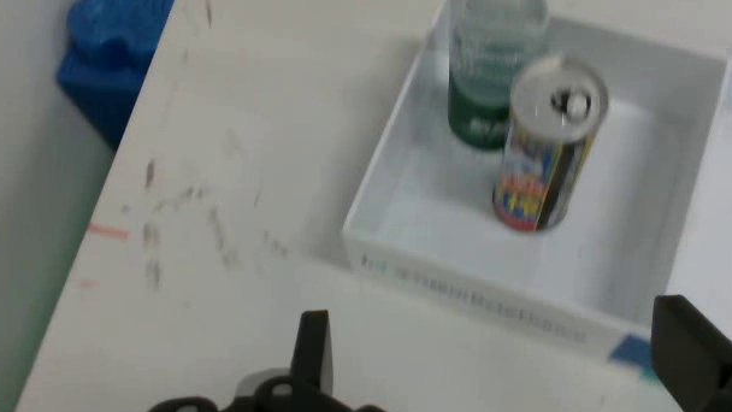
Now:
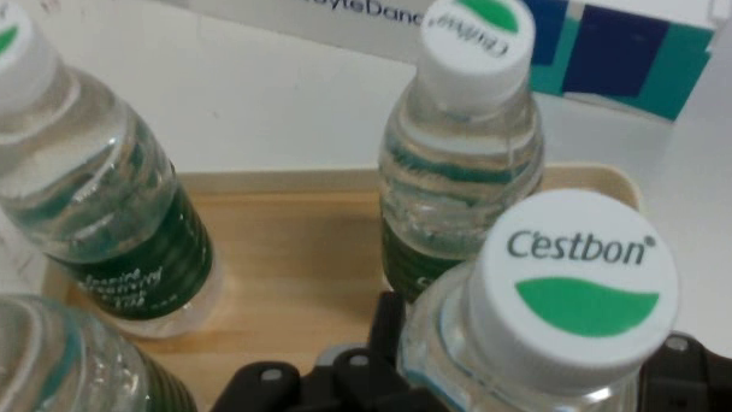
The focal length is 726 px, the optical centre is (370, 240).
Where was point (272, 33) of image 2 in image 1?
[431, 316]
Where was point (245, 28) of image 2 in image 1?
[407, 310]
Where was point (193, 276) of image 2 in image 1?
out of view
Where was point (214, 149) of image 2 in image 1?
out of view
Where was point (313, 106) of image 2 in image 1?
[472, 404]
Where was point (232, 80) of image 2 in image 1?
[399, 369]
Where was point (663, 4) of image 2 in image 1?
out of view
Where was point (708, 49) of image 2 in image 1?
out of view
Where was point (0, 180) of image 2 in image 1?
out of view
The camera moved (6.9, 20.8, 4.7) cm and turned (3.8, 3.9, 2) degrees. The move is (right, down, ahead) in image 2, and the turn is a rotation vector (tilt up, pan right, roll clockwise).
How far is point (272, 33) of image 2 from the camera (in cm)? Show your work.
In image 1: (431, 316)
Lens distortion: small
With the camera's turn undone = (431, 316) rotated by (-3.8, -3.9, -2) degrees = (385, 363)
Disparity in y = 363 - 33 = 330 px
Pixels from centre = 363 - 240 = 123 px
Depth = (focal length * move down - pixels from centre * move ahead) / disparity = (726 * 20.8 - 123 * 4.7) / 330 = (15100.8 - 578.1) / 330 = 14522.7 / 330 = 44.0 cm
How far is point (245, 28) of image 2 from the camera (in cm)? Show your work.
In image 1: (407, 310)
Lens distortion: small
With the camera's turn undone = (407, 310) rotated by (-3.8, -3.9, -2) degrees = (361, 358)
Disparity in y = 358 - 28 = 330 px
Pixels from centre = 358 - 240 = 118 px
Depth = (focal length * move down - pixels from centre * move ahead) / disparity = (726 * 20.8 - 118 * 4.7) / 330 = (15100.8 - 554.6) / 330 = 14546.2 / 330 = 44.1 cm
